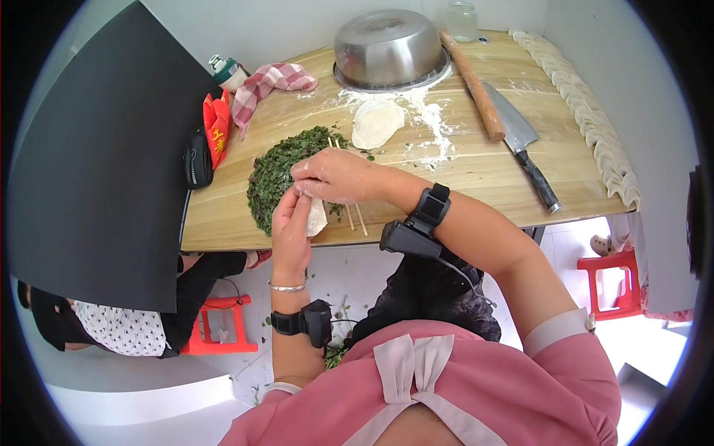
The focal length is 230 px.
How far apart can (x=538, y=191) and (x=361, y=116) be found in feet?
1.132

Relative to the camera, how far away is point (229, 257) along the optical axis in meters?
0.893

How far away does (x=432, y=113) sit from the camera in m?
0.381

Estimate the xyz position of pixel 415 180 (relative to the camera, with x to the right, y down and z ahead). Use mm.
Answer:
(70, -50, 259)

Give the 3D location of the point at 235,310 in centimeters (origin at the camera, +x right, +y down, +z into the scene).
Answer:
(-63.6, 46.3, 103.1)

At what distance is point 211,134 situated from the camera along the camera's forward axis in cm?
42.3

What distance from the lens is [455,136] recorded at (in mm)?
355

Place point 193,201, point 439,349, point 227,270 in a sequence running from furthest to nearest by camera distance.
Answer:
point 227,270 → point 193,201 → point 439,349

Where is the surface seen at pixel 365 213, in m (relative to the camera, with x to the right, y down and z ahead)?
(0.016, -0.016, 0.364)

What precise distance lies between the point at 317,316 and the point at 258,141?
16.60 inches

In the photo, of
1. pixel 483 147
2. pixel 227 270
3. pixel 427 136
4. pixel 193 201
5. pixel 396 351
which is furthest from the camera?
pixel 227 270

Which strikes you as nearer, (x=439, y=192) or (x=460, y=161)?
(x=439, y=192)

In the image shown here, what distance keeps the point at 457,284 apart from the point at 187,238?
0.653 meters

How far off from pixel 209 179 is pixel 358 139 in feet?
1.304

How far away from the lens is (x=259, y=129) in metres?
0.507

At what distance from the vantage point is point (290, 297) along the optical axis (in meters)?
0.311

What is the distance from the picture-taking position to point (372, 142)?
0.393 metres

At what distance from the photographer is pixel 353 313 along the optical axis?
1025mm

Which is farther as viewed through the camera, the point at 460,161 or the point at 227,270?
the point at 227,270

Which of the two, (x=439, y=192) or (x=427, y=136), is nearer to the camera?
(x=439, y=192)

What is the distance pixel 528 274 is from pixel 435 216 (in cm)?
14.3

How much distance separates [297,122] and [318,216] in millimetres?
281

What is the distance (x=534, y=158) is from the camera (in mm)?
286
